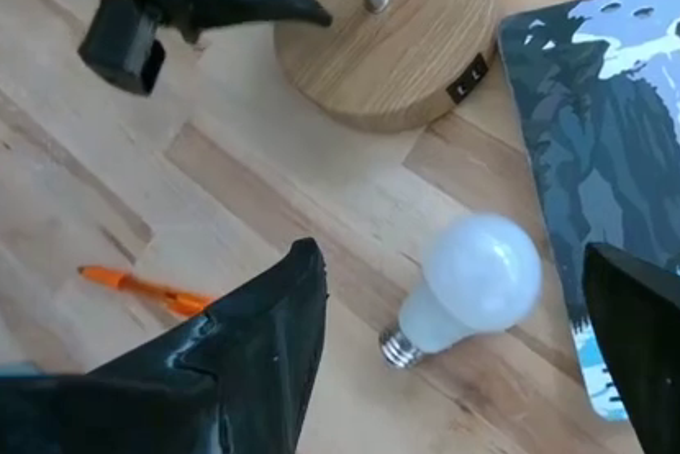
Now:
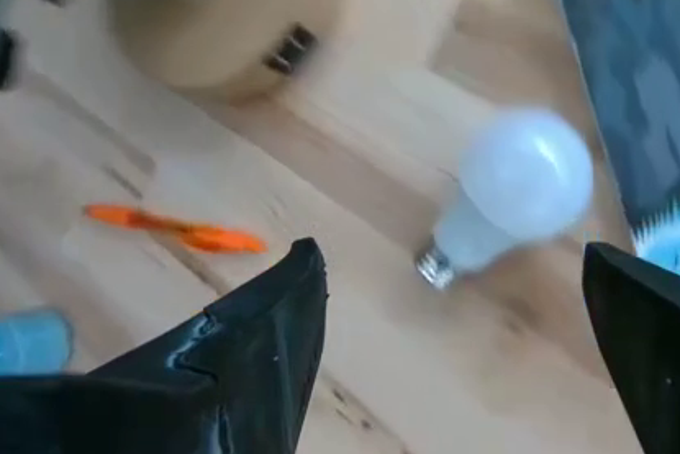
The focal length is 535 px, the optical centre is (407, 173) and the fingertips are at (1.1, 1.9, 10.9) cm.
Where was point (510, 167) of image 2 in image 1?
[466, 262]
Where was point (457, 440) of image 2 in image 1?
out of view
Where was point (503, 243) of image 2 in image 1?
[460, 332]
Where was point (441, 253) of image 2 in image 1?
[404, 335]
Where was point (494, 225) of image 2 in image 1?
[453, 315]
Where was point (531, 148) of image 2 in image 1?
[485, 246]
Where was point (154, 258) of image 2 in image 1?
[139, 320]
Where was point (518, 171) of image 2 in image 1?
[476, 267]
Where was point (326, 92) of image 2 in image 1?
[311, 182]
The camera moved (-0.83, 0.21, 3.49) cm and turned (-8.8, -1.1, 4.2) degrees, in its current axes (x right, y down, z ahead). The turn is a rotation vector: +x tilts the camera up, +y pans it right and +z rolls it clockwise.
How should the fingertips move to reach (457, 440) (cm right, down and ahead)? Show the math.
Match in image 1: out of view, so can't triangulate
Depth ~ 25.7 cm
Right of the camera = (x - centre x) * depth / focal length = (457 - 407) * 25.7 / 535 = 2.4 cm
Down from the camera = (y - centre y) * depth / focal length = (440 - 173) * 25.7 / 535 = 12.8 cm
From the fingertips = (right, down, depth) - fingertips = (2.4, 12.8, 25.7) - (1.1, 1.9, 10.9) = (1.3, 10.9, 14.8) cm
Between the fingers? no
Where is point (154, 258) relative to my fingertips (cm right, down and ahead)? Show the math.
Match in image 1: (139, 320)
Lens distortion: small, but the point shifts too little to triangulate reliably
Depth ~ 31.4 cm
Right of the camera ~ -15.0 cm
Down from the camera ~ 5.0 cm
From the fingertips = (right, down, depth) - fingertips = (-15.0, 5.0, 31.4) - (1.1, 1.9, 10.9) = (-16.1, 3.1, 20.5) cm
Between the fingers? no
